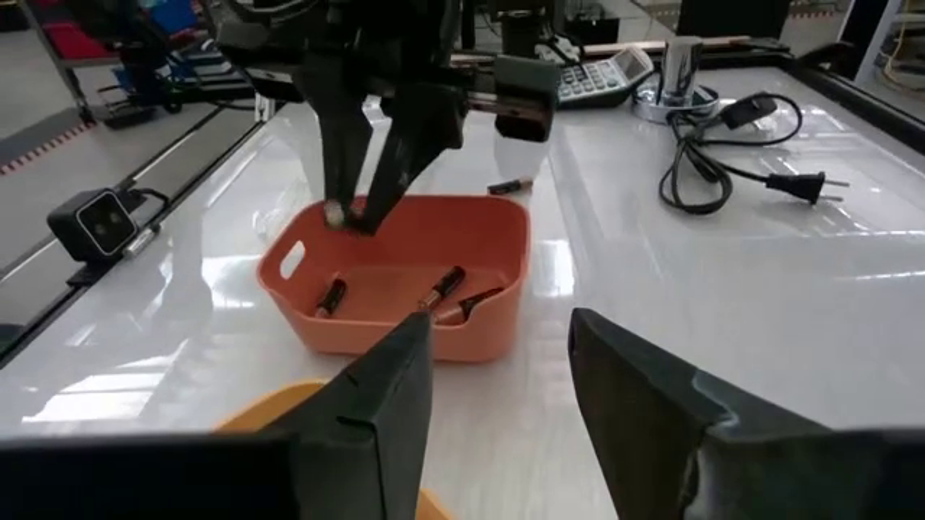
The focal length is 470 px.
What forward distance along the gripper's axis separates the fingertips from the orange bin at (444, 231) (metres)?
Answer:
Approx. 0.214 m.
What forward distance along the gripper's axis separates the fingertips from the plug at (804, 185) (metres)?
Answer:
Approx. 0.269 m.
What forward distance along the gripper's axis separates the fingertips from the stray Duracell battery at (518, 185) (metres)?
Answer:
Approx. 0.328 m.
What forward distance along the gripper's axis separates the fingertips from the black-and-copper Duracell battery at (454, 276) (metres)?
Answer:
Approx. 0.197 m.
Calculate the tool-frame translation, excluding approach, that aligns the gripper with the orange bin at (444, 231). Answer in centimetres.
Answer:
Go 2.2 cm left and 4.0 cm down.
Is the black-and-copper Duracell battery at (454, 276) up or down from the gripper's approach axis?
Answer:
It's down.
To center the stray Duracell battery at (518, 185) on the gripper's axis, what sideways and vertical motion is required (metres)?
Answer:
Shift 0.041 m right and 0.031 m down.
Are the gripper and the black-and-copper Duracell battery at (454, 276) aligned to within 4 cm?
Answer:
no
